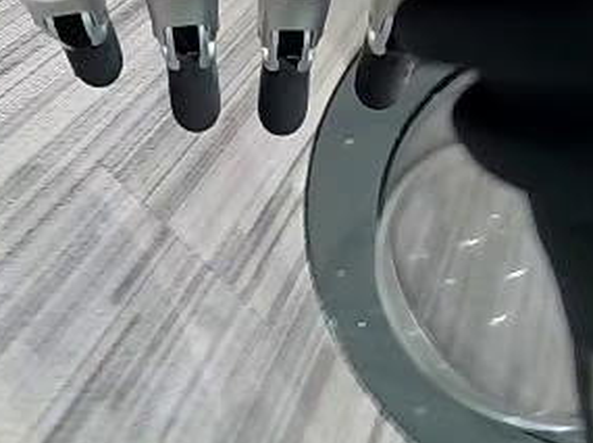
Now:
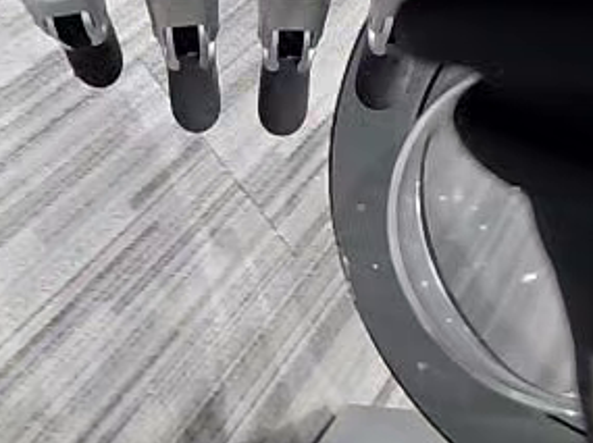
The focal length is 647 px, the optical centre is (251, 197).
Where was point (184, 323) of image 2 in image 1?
[179, 408]
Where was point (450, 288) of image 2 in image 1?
[433, 336]
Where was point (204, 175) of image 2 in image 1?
[176, 261]
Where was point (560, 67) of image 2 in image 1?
on the gripper
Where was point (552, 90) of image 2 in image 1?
on the gripper
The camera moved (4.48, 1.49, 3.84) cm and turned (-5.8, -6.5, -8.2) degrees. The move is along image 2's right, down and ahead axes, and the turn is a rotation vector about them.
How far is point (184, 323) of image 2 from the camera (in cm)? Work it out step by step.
In image 1: (179, 408)
Lens distortion: small
Without the rotation = (179, 408) rotated by (5.8, 6.5, 8.2) degrees = (230, 330)
Parallax in x = 230 - 184 = 46 px
Pixels from centre = 230 - 251 = -21 px
Depth = (focal length · move right - pixels from centre · move ahead) / parallax = (647 · 4.48 - (-21) · 3.84) / 46 = (2898.56 - (-80.64)) / 46 = 2979.2 / 46 = 64.8 cm
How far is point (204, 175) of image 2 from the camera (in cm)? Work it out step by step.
In image 1: (176, 261)
Lens distortion: small
Without the rotation = (176, 261) rotated by (5.8, 6.5, 8.2) degrees = (246, 189)
Parallax in x = 246 - 204 = 42 px
Pixels from centre = 246 - 251 = -5 px
Depth = (focal length · move right - pixels from centre · move ahead) / parallax = (647 · 4.48 - (-5) · 3.84) / 42 = (2898.56 - (-19.2)) / 42 = 2917.76 / 42 = 69.5 cm
